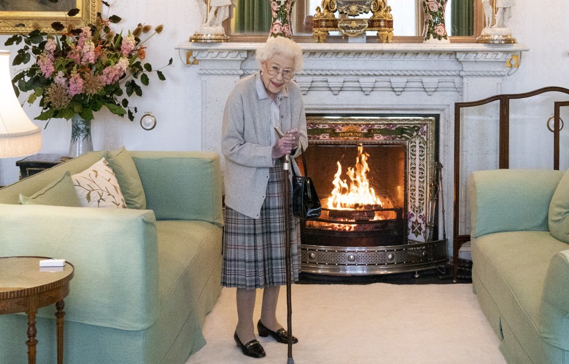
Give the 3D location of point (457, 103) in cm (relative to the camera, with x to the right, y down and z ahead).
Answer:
(107, -49, 426)

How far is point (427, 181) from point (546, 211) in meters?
1.16

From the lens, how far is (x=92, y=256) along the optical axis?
7.62ft

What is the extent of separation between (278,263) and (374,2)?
2175 mm

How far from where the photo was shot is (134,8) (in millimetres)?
4539

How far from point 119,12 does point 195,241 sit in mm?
1955

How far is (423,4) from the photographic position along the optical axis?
177 inches

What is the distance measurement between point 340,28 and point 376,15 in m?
0.25

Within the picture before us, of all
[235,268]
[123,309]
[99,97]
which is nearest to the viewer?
[123,309]

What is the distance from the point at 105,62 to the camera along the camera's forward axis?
4176 millimetres

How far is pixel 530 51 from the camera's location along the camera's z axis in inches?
179

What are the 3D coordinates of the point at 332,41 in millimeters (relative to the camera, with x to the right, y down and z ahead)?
(321, -930, 4586)

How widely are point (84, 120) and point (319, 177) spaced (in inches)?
64.8

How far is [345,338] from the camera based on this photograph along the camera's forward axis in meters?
3.30

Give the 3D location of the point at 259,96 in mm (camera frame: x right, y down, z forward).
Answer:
(-109, -370, 2990)

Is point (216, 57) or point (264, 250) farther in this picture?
point (216, 57)

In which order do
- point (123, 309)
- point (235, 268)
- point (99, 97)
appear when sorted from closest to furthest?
point (123, 309)
point (235, 268)
point (99, 97)

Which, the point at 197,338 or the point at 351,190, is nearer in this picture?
the point at 197,338

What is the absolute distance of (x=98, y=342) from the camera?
7.87 ft

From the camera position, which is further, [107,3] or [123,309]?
[107,3]

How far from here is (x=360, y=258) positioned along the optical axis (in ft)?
14.1

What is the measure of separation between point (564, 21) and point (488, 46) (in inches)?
23.4

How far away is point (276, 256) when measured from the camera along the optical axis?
10.1 feet
